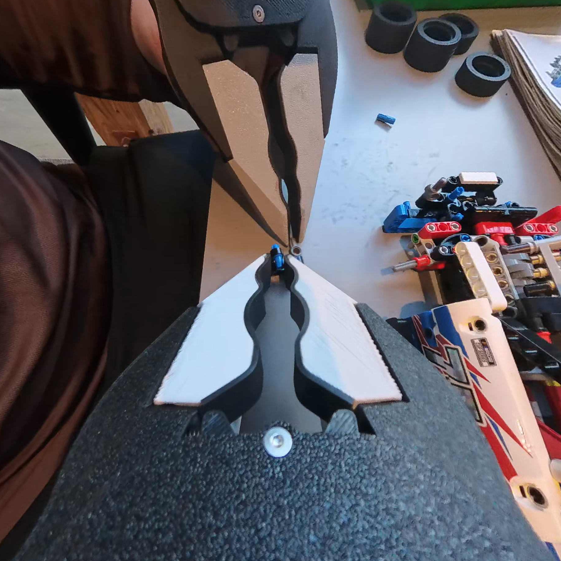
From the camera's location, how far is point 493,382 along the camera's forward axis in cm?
10.7

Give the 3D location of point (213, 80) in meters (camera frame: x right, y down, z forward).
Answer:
(-0.032, -0.094, 0.118)

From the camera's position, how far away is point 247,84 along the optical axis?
0.406 feet

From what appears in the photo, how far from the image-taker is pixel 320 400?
70 millimetres

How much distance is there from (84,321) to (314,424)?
0.189 meters

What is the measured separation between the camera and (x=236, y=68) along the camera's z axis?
12.0 centimetres

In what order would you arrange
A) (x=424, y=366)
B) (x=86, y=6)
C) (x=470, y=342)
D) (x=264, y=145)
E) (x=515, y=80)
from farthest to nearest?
(x=515, y=80) > (x=86, y=6) > (x=264, y=145) > (x=470, y=342) > (x=424, y=366)

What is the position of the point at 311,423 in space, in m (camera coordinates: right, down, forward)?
(0.017, 0.081, 0.139)

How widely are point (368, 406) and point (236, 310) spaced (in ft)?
0.175

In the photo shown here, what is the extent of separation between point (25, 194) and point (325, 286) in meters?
0.223

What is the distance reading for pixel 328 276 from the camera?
171 mm

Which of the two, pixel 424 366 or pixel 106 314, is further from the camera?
pixel 106 314

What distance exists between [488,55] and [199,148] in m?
0.308

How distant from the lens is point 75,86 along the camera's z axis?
0.228 metres

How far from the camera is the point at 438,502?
0.043 metres

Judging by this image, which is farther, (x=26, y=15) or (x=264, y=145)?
(x=26, y=15)

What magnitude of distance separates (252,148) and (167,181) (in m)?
0.194

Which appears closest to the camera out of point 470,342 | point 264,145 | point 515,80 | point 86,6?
point 470,342

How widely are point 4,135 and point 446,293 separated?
5.407ft

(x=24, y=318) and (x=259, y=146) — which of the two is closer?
(x=259, y=146)

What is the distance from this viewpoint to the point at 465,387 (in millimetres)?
115

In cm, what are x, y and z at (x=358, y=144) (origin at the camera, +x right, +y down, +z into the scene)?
(6.7, -11.6, 21.3)

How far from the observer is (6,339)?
15.0cm
